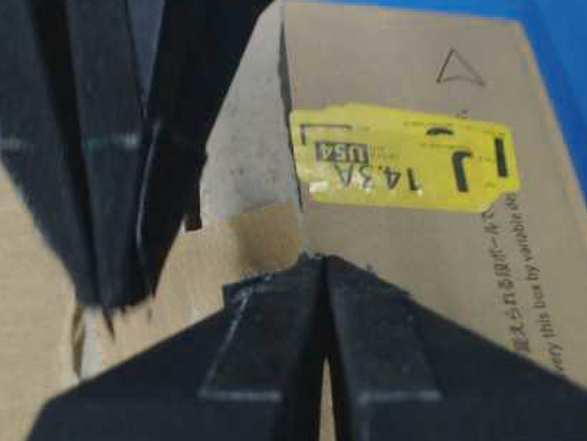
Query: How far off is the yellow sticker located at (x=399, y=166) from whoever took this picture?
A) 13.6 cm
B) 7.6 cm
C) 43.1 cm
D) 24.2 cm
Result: D
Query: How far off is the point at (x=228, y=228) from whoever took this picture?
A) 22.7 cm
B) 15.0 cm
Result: A
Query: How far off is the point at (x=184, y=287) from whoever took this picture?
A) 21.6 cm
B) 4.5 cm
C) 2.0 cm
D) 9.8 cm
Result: A
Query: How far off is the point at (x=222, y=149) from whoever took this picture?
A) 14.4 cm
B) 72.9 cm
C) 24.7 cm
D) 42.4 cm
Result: C
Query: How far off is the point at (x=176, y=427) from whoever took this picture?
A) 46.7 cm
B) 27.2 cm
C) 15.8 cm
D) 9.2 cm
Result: D
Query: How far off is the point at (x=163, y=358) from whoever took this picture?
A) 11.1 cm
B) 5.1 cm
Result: A
